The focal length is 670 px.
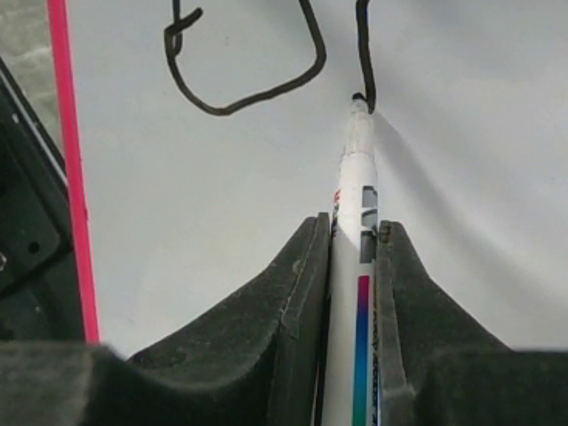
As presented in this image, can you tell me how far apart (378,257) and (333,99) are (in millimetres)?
79

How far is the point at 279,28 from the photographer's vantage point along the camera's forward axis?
7.13 inches

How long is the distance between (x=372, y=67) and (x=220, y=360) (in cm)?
11.9

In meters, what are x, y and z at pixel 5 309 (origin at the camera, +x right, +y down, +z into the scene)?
(-0.147, 0.050, 0.391)

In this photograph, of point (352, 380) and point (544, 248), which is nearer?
point (352, 380)

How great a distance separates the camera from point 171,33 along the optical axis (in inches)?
7.55

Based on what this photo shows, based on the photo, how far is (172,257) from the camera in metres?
0.24

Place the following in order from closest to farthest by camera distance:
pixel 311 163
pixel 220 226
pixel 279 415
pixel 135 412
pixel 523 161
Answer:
pixel 135 412 → pixel 279 415 → pixel 523 161 → pixel 311 163 → pixel 220 226

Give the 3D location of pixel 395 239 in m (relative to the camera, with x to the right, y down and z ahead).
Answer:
(0.022, 0.005, 0.130)

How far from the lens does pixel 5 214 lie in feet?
1.30

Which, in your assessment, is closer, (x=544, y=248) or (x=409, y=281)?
(x=409, y=281)

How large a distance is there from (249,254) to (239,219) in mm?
14

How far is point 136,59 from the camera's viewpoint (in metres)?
0.20

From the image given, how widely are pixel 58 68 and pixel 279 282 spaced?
13.3 cm

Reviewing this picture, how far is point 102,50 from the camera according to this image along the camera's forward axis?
20.2 cm

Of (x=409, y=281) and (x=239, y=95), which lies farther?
(x=239, y=95)

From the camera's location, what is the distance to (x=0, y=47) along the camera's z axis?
0.43 metres

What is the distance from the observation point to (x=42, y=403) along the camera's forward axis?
0.117ft

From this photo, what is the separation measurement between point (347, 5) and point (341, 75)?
0.065 ft

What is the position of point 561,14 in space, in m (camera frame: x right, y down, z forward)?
(0.068, -0.049, 0.155)

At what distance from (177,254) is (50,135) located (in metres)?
0.21

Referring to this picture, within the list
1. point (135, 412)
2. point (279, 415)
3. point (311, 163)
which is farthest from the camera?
point (311, 163)

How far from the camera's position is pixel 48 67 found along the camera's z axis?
16.73 inches
